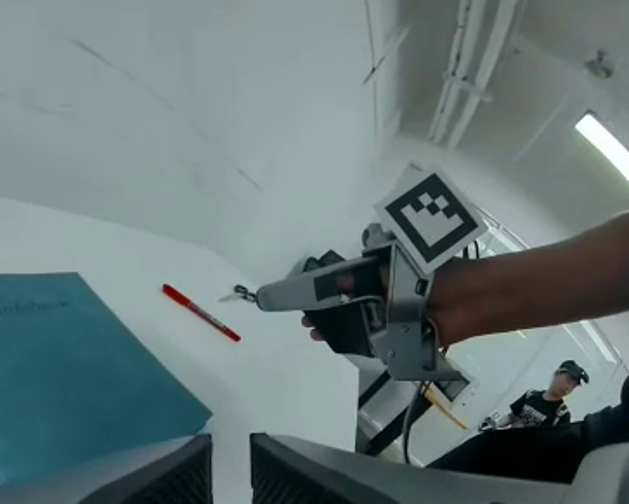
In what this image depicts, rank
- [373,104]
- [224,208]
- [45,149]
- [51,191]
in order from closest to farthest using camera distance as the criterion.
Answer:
[45,149] < [51,191] < [224,208] < [373,104]

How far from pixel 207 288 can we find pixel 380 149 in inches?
105.25

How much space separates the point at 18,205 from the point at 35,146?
243 millimetres

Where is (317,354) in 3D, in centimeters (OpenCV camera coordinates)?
(1.6, 23.1, 58.1)

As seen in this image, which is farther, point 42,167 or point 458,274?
point 42,167

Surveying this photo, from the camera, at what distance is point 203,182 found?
91.7cm

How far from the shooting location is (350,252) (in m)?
2.904

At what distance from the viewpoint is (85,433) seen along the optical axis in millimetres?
84

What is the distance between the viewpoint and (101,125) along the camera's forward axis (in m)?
0.486

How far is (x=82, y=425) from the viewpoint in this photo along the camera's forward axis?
0.284ft

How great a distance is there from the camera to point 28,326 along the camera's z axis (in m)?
0.107

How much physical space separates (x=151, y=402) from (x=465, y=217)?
0.872 ft

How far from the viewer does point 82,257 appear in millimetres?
258

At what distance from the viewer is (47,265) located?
0.193 meters

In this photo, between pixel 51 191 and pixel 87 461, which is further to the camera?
pixel 51 191

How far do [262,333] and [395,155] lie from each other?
2993 millimetres

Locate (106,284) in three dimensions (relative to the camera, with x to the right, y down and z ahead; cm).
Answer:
(-24.6, 3.1, 24.8)

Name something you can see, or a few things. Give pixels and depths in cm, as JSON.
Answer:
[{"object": "pen", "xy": [198, 310], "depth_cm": 34.8}, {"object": "notebook", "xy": [49, 364], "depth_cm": 9.9}]
